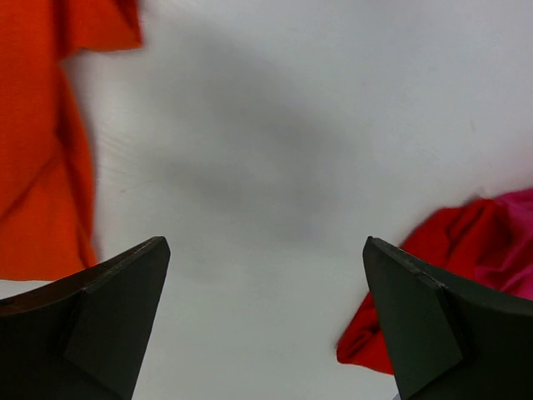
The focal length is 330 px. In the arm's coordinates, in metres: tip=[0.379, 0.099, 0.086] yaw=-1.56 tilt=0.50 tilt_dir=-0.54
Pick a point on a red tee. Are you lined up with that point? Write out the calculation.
Red tee: pixel (448, 242)
Going straight down, the gripper lands at: (231, 179)
Offset right in the image: about 0.179 m
Offset up in the image: about -0.070 m
Image right, in the arm's axes = (cos(yaw), sin(yaw)) = (cos(-1.56), sin(-1.56)) = (0.011, -1.000)
Image up, in the arm's axes = (-sin(yaw), cos(yaw)) = (1.000, 0.011)
Move = offset right * image right + offset up * image up = 0.179 * (0.011, -1.000) + (-0.070) * (1.000, 0.011) = (-0.068, -0.180) m
Goal = tip + move = (0.379, 0.099) + (-0.068, -0.180) = (0.311, -0.081) m
Length of the move = sqrt((-0.068)^2 + (-0.180)^2) = 0.192 m
Lined up (within 0.02 m)? 0.192 >= 0.02, so no
